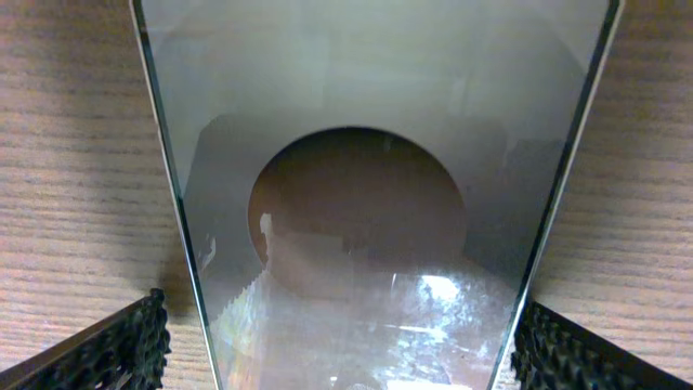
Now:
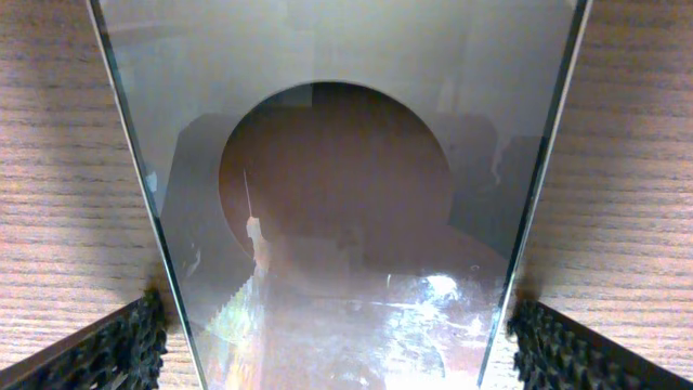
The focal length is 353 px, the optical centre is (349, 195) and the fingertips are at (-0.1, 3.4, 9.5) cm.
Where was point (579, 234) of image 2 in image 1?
[579, 243]
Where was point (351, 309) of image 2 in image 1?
[364, 329]
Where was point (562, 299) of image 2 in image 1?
[559, 300]
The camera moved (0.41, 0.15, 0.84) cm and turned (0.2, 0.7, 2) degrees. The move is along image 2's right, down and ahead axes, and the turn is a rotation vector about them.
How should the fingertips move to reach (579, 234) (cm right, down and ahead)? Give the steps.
Same point in image 1: (579, 243)
Lens distortion: small
With the camera's turn undone = (579, 243) rotated by (-0.2, -0.7, -2) degrees = (575, 236)
Shift in x = 575 − 579 = -4 px, too small to triangulate
Depth by eye ≈ 8.5 cm
Right of the camera = (x − centre x) × depth / focal length = (579 − 349) × 8.5 / 353 = 5.5 cm
Down from the camera = (y − centre y) × depth / focal length = (234 − 195) × 8.5 / 353 = 0.9 cm
Offset = (right, down, depth) − fingertips = (5.5, 0.9, 8.5) − (-0.1, 3.4, 9.5) = (5.6, -2.5, -1.0) cm
Would closing now pinch that exact spot? no
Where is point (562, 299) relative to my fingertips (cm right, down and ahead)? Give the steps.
Same point in image 1: (559, 300)
Lens distortion: small
With the camera's turn undone = (559, 300) rotated by (-0.2, -0.7, -2) degrees = (557, 293)
Shift in y = 293 − 299 = -6 px, too small to triangulate
Depth by eye ≈ 9.4 cm
Right of the camera = (x − centre x) × depth / focal length = (562 − 349) × 9.4 / 353 = 5.7 cm
Down from the camera = (y − centre y) × depth / focal length = (299 − 195) × 9.4 / 353 = 2.8 cm
Offset = (right, down, depth) − fingertips = (5.7, 2.8, 9.4) − (-0.1, 3.4, 9.5) = (5.8, -0.6, -0.1) cm
Would closing now pinch that exact spot? no
